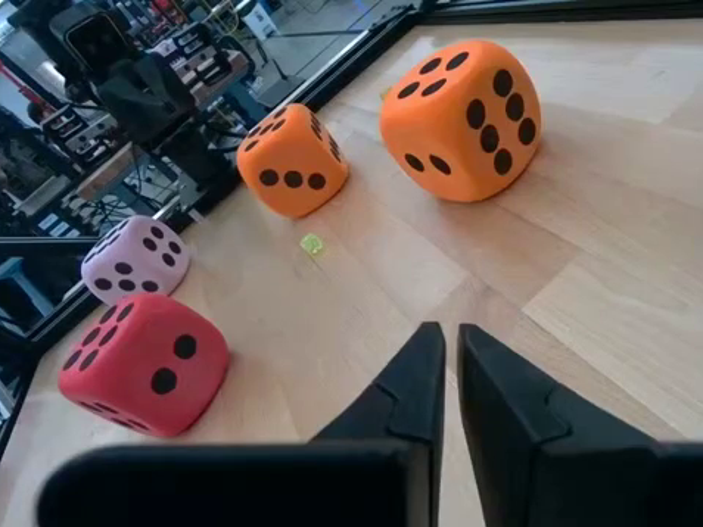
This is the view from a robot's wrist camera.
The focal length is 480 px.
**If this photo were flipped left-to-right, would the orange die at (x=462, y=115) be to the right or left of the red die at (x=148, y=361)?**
Left.

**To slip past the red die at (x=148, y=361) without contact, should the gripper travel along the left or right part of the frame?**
Right.

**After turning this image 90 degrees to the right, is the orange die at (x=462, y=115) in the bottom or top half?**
Bottom.

